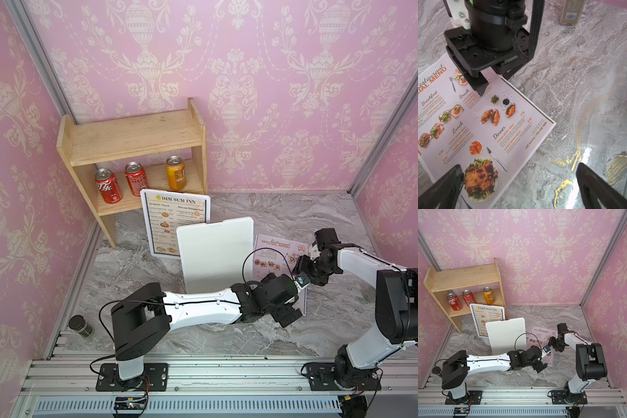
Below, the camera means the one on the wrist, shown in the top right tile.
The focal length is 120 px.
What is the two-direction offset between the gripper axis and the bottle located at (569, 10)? Right by 111 mm, up by 142 mm
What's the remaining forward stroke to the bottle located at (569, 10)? 254 mm
